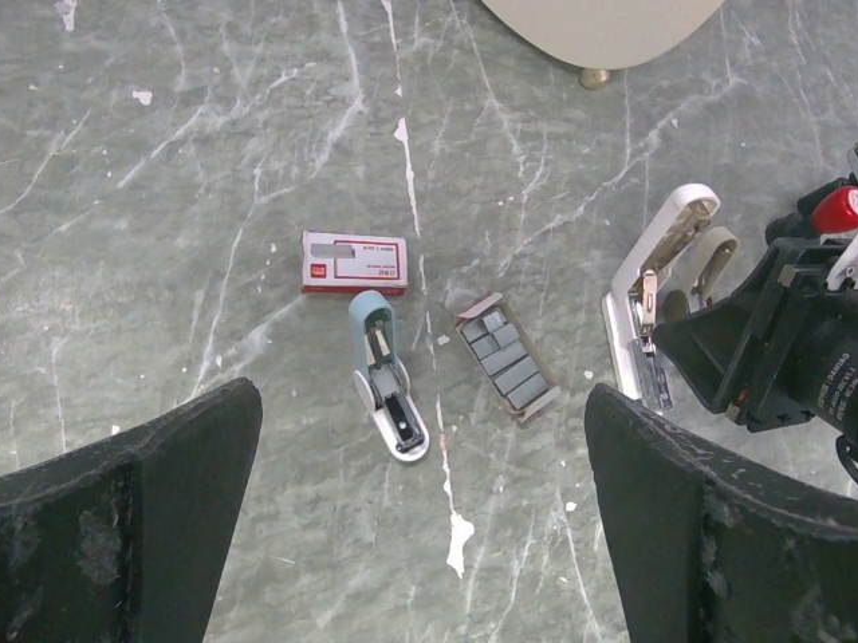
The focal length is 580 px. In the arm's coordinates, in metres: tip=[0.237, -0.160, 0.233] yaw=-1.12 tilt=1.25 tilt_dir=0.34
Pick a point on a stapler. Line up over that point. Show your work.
Stapler: at (380, 369)
Going straight down, the gripper lands at: (316, 472)
Gap right in the image: about 0.030 m
Gap up in the image: about 0.061 m
Image right, in the arm's axes = (cos(yaw), sin(yaw)) = (cos(-1.12), sin(-1.12)) = (0.436, -0.900)
Image up, in the arm's axes = (-sin(yaw), cos(yaw)) = (0.900, 0.436)
Move = gap right * image right + gap up * image up = 0.030 * (0.436, -0.900) + 0.061 * (0.900, 0.436) = (0.068, 0.000) m
New position = tip + move = (0.237, -0.160) + (0.068, 0.000) = (0.305, -0.160) m
Distance to move = sqrt(0.068^2 + 0.000^2) = 0.068 m
Lined up already (within 0.02 m)? 0.068 >= 0.02, so no
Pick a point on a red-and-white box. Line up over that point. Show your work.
Red-and-white box: at (351, 261)
Going straight down, the gripper lands at: (316, 472)
Gap right in the image: about 0.008 m
Gap up in the image: about 0.133 m
Image right, in the arm's axes = (cos(yaw), sin(yaw)) = (cos(-1.12), sin(-1.12)) = (0.436, -0.900)
Image up, in the arm's axes = (-sin(yaw), cos(yaw)) = (0.900, 0.436)
Move = gap right * image right + gap up * image up = 0.008 * (0.436, -0.900) + 0.133 * (0.900, 0.436) = (0.123, 0.051) m
New position = tip + move = (0.237, -0.160) + (0.123, 0.051) = (0.360, -0.109) m
Distance to move = sqrt(0.123^2 + 0.051^2) = 0.133 m
Lined up already (within 0.02 m)? 0.133 >= 0.02, so no
